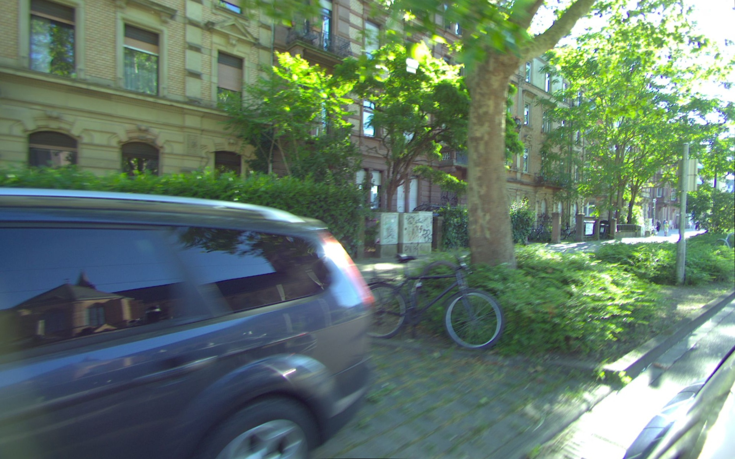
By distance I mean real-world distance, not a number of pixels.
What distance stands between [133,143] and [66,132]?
1869mm

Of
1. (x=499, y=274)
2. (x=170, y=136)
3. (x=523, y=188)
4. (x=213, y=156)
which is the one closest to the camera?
(x=499, y=274)

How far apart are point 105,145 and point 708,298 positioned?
643 inches

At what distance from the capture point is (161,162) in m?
13.6

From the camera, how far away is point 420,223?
13.1 meters

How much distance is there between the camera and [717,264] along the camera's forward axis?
968 centimetres

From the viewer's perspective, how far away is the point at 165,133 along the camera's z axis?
13.5m

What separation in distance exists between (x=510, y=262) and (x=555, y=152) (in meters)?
28.6

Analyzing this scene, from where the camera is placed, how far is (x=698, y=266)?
962 cm

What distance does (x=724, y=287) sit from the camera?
8.69 metres

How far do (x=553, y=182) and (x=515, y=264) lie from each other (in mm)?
31102

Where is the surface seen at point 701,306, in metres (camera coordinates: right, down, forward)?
(5.61, 1.30, 6.29)

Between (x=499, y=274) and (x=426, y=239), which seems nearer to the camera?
(x=499, y=274)

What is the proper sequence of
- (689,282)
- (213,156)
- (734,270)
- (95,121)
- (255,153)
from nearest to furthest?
(689,282) → (734,270) → (95,121) → (213,156) → (255,153)

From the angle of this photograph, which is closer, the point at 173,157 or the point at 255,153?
the point at 173,157

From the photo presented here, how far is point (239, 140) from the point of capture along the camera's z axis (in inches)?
603

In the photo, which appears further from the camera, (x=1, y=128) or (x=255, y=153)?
(x=255, y=153)

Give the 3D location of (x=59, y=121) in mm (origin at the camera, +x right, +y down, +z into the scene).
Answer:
(-9303, -3056, 11650)

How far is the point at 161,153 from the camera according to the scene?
13.6 meters

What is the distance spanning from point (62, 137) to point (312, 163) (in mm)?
7895

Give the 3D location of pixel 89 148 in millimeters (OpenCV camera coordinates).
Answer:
(-8733, -2347, 12128)

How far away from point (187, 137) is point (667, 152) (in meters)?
31.3

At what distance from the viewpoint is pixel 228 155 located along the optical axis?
15349mm
